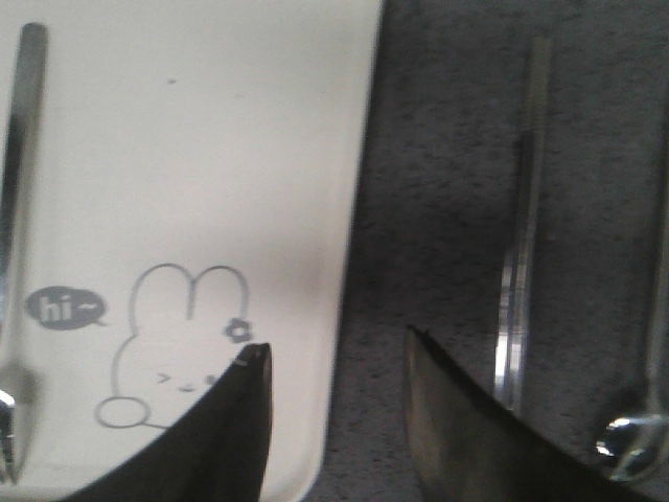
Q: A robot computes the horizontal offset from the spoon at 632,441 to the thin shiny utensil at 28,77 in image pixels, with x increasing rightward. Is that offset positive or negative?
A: negative
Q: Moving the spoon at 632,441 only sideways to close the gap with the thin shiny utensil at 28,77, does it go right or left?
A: left
